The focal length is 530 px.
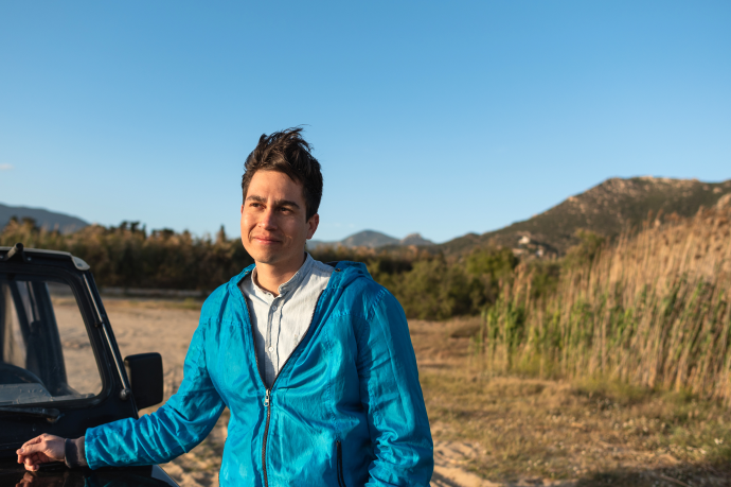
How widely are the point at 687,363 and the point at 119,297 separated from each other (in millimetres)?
15012

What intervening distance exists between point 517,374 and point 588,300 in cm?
151

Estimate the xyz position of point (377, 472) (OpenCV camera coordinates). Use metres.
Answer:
(0.03, 0.65, 1.52)

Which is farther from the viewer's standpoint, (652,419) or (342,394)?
(652,419)

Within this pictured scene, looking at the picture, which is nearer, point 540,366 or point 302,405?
point 302,405

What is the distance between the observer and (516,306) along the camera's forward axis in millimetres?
8648

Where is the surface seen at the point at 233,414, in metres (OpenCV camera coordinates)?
(-0.45, 0.58, 1.79)

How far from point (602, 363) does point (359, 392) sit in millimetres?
6679

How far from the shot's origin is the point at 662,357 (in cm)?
693

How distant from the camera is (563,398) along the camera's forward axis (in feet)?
21.6

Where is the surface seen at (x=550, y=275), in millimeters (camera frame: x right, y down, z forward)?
(4967, 858, 14471)

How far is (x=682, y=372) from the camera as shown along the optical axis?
6652 mm

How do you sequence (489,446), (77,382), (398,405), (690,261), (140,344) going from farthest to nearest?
(140,344) > (690,261) > (489,446) > (77,382) > (398,405)

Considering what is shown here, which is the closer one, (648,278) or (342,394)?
(342,394)

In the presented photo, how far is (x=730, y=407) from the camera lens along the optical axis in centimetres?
607

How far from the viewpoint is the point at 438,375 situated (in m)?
8.10

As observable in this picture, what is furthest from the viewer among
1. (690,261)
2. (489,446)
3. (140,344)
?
(140,344)

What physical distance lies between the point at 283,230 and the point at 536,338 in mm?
7224

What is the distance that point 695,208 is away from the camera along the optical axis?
1440 inches

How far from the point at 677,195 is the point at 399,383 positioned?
45.2m

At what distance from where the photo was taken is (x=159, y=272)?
1922 centimetres

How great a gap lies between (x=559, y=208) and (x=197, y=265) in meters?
34.4

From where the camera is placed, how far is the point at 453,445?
17.4ft
